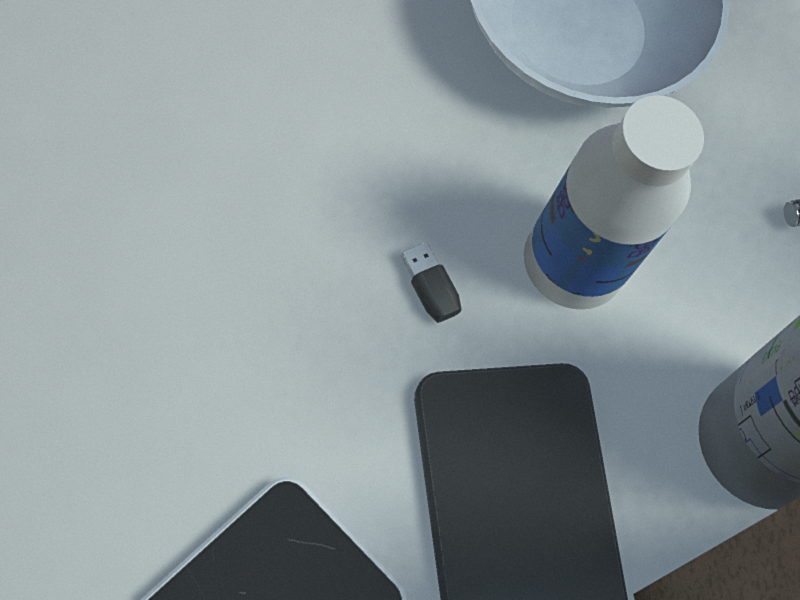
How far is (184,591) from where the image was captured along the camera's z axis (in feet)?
1.74

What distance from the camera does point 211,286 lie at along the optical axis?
585 millimetres

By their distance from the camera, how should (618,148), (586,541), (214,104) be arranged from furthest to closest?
(214,104) > (586,541) > (618,148)

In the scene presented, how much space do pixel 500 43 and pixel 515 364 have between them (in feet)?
0.45

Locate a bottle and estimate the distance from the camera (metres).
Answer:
[614,203], 0.527 metres

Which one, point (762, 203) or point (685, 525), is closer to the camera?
point (685, 525)

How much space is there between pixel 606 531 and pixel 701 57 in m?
0.21

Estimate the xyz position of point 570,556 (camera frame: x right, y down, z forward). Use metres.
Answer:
(0.066, 0.100, 0.559)

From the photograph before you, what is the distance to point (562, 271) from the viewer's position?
58.2 centimetres

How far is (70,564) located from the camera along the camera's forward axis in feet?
1.76

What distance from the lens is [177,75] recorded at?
618 millimetres

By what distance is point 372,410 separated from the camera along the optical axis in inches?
22.70

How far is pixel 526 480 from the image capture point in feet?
1.86

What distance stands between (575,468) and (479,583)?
0.06 meters

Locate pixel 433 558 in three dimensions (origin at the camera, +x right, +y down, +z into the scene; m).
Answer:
(0.013, 0.101, 0.558)

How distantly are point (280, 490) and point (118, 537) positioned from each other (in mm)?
63

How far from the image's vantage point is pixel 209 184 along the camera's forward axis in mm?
602

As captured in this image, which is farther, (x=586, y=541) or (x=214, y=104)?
(x=214, y=104)
